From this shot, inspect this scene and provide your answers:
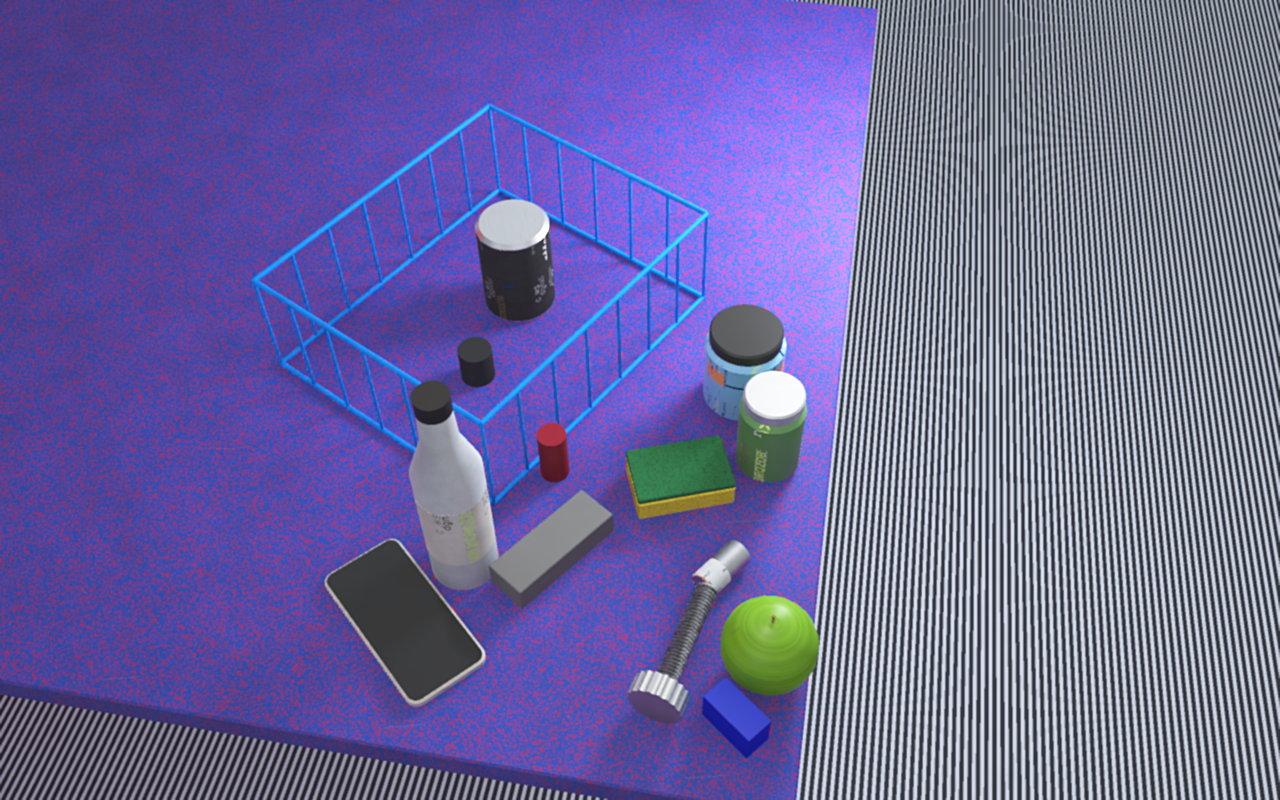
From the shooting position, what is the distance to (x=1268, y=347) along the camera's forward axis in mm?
2310

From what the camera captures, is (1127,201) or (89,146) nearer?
(89,146)

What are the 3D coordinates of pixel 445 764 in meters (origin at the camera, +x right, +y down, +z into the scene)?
(-0.158, 0.296, 1.019)

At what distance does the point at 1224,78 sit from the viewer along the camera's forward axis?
9.296 feet

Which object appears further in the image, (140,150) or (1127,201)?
(1127,201)

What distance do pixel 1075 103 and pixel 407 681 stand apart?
89.28 inches

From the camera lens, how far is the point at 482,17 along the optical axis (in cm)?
167.3

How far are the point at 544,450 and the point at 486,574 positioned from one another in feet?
0.409

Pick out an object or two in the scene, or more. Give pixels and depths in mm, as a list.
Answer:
- phone (405, 622): 1078 mm
- bottle (450, 493): 1000 mm

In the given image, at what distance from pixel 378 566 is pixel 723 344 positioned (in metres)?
0.371

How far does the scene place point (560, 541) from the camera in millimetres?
1107

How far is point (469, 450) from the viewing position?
100.4cm

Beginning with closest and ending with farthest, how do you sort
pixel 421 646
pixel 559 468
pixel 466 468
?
1. pixel 466 468
2. pixel 421 646
3. pixel 559 468

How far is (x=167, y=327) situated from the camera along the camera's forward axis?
1.314 metres

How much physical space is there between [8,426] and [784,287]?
0.795 m

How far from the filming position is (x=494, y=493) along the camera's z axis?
3.853ft

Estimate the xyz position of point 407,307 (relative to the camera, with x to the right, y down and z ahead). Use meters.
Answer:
(-0.246, -0.098, 1.330)

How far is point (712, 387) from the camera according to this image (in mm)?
1206
